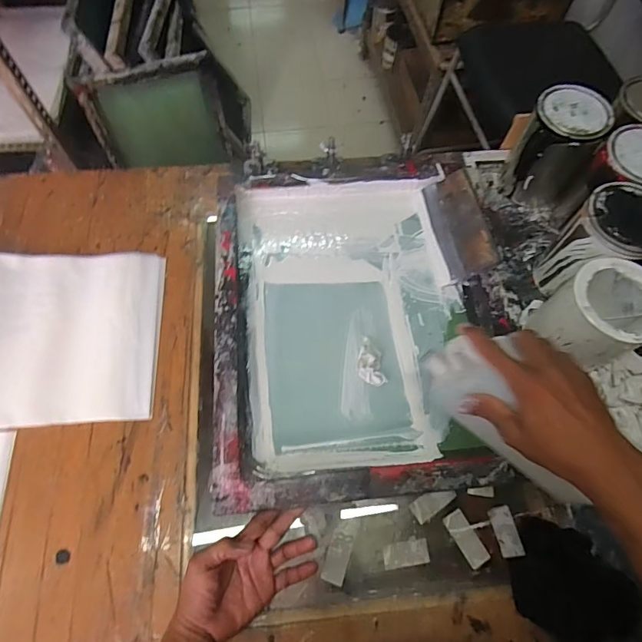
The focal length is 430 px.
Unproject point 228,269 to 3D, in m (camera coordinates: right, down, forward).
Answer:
(-0.132, -0.074, 0.610)

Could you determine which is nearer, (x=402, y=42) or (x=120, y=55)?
(x=120, y=55)

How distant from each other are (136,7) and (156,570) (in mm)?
1561

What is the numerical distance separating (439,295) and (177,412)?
406mm

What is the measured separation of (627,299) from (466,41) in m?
0.78

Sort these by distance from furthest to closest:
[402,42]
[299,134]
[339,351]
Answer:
[299,134]
[402,42]
[339,351]

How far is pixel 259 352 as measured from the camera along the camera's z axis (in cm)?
58.8

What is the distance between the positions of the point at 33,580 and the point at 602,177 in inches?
34.43

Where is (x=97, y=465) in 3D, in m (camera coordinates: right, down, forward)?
(-0.283, 0.183, 0.542)

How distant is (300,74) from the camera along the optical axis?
6.176 ft

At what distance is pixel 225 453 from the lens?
0.50 m

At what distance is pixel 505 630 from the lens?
1.580 feet

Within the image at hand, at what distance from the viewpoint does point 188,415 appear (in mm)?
575

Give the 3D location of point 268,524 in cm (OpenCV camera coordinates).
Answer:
(-6.1, 23.5, 49.3)

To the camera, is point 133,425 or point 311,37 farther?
point 311,37

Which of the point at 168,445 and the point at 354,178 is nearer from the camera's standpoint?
the point at 168,445

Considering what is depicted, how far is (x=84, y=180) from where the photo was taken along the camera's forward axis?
2.328ft

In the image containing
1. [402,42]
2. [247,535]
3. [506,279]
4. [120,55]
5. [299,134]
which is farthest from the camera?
[299,134]

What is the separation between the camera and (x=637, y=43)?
95.6cm

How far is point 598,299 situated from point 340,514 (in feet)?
1.47

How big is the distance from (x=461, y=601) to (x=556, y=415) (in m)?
0.30

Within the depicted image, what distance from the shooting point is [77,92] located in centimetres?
121.8

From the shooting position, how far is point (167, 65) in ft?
4.09
